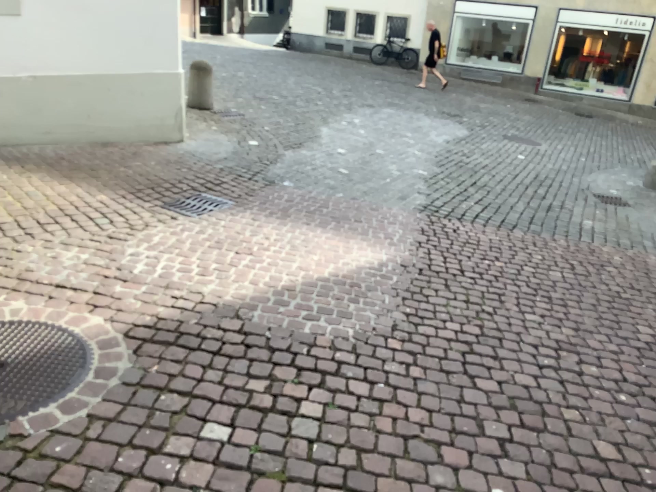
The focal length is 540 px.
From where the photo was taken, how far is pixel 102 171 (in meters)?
4.86

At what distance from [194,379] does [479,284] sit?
84.3 inches

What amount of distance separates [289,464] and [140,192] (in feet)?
10.4

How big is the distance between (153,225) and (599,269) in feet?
11.3

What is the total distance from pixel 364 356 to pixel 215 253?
136 cm

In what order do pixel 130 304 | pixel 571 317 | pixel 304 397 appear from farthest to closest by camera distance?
pixel 571 317 → pixel 130 304 → pixel 304 397

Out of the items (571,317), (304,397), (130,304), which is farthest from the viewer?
(571,317)

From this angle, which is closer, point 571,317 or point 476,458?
point 476,458

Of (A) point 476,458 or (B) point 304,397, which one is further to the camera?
(B) point 304,397

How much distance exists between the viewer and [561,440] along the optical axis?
2.18 metres

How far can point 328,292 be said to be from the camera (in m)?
3.20

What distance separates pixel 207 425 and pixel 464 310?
1.80 m

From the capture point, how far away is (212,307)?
282 centimetres

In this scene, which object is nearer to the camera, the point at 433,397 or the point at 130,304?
the point at 433,397

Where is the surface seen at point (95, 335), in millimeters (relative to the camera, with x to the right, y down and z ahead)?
(-1031, 404, 2426)

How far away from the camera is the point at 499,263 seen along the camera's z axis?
13.3 feet

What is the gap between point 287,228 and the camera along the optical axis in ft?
13.6

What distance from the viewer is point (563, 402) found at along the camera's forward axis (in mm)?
2436

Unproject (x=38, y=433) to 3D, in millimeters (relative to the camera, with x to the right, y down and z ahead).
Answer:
(-977, 642, 1843)

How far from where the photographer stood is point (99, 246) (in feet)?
11.0

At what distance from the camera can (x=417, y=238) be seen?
4371 mm

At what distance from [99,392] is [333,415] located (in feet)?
3.00

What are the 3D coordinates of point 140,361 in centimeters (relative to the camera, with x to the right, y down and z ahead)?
(-78, 49, 230)
